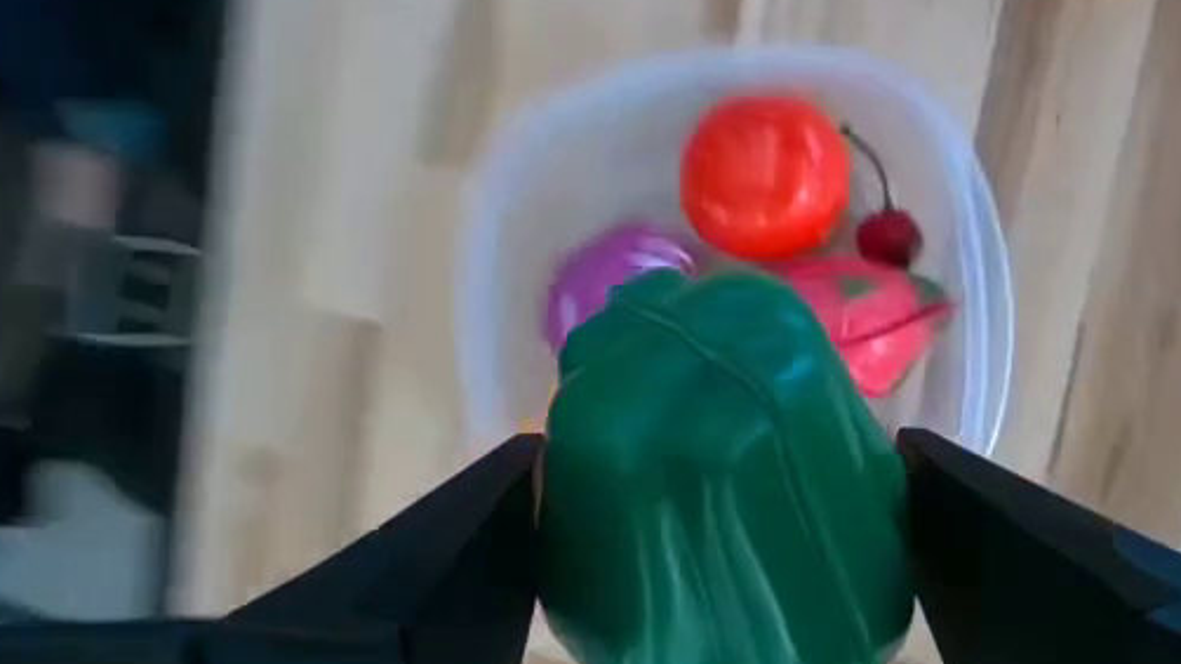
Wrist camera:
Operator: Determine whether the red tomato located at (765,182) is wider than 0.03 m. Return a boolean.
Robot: True
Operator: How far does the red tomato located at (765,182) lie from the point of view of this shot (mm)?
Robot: Maybe 228 mm.
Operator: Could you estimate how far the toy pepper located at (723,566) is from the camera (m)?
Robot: Roughly 0.083 m from the viewpoint.
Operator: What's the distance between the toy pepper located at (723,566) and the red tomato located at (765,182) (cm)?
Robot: Somewhere around 16.3 cm.
